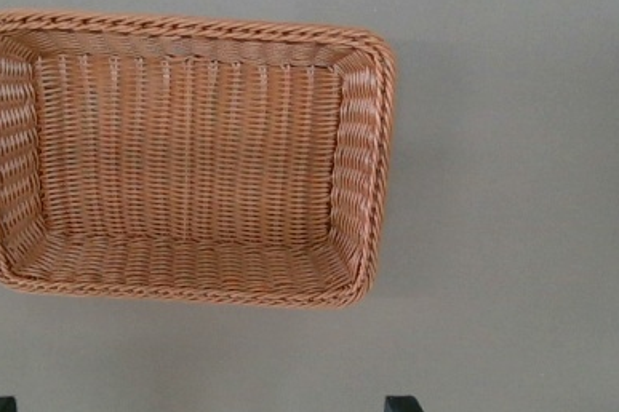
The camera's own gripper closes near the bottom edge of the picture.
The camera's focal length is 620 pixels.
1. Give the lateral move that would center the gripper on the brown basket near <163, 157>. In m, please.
Something like 0.061 m left.
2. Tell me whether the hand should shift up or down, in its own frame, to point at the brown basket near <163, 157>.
Shift up.
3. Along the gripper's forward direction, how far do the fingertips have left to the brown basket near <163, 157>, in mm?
I'd say 402 mm.
